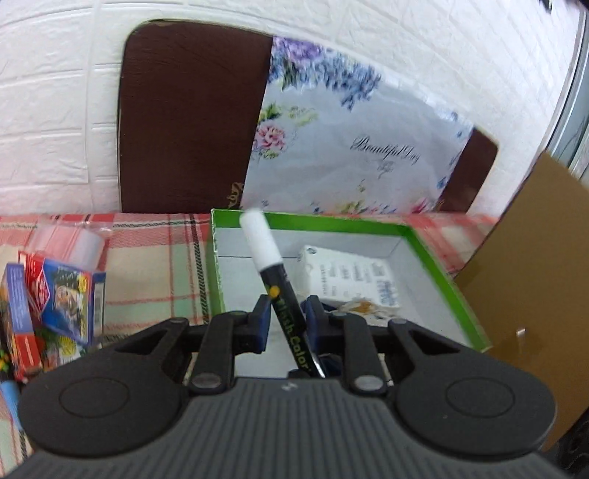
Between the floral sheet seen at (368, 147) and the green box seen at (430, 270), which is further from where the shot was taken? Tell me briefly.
The floral sheet lies farther out.
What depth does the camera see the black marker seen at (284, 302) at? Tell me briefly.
The depth is 12.9 cm.
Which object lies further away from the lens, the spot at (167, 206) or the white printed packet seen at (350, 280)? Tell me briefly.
Farther: the spot at (167, 206)
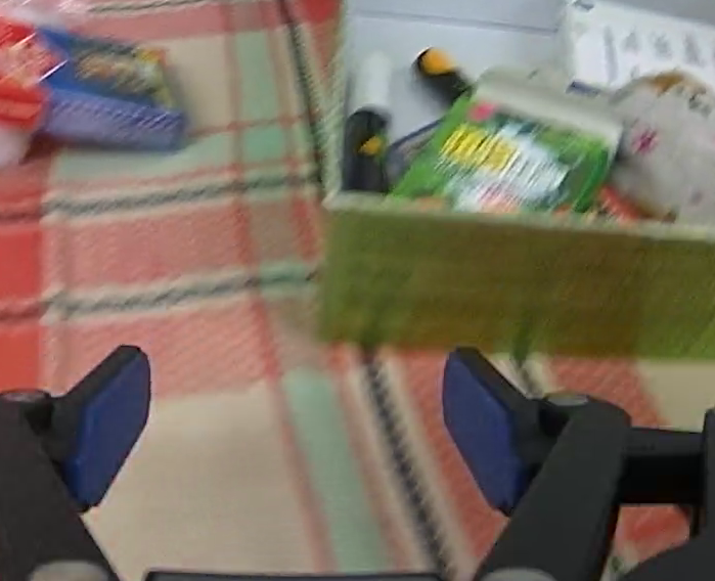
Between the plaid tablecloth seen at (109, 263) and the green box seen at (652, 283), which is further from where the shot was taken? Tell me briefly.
The plaid tablecloth lies farther out.
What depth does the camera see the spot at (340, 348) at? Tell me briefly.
The depth is 24.8 cm.
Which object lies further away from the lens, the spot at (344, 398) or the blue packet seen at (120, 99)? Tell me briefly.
Farther: the blue packet seen at (120, 99)
